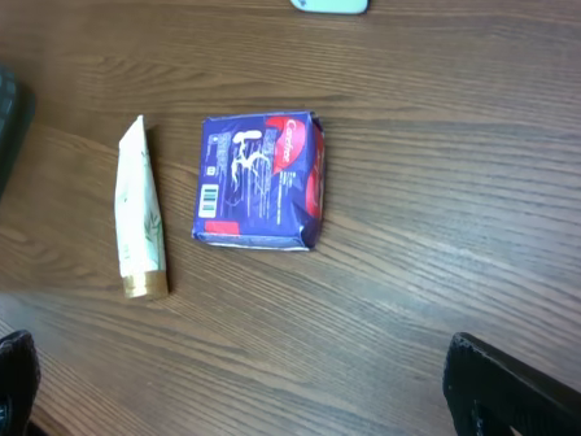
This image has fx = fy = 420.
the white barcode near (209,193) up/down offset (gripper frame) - down 3.9 inches
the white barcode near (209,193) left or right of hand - left
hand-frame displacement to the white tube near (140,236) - left 4.3 inches; down 6.2 inches; forward 13.1 inches
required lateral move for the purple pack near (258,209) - right
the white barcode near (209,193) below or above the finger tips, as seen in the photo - above
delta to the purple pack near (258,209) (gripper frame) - right 0.7 inches; down 3.9 inches; forward 11.1 inches
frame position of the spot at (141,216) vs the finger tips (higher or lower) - higher
